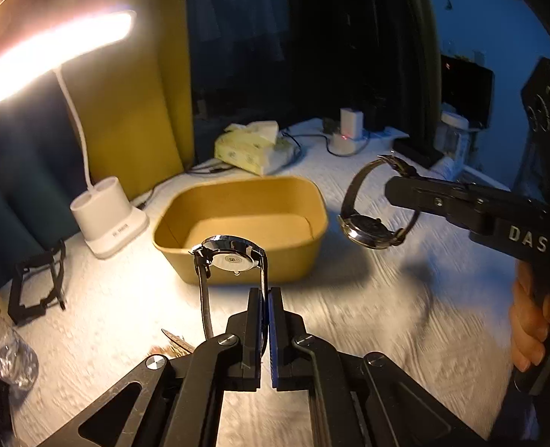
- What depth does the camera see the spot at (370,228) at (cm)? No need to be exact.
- It's roughly 16 centimetres from the lens.
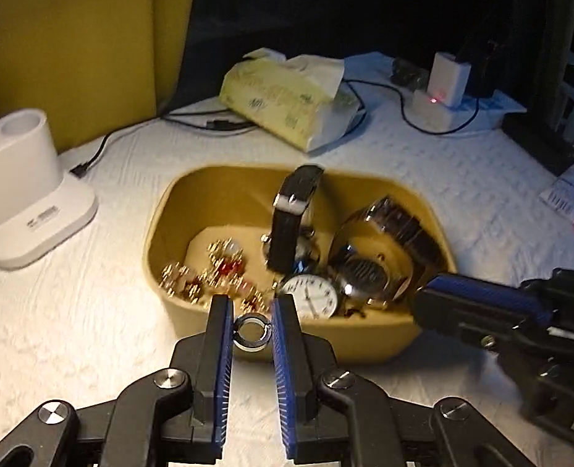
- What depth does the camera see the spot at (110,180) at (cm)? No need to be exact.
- It's roughly 31 centimetres from the lens.
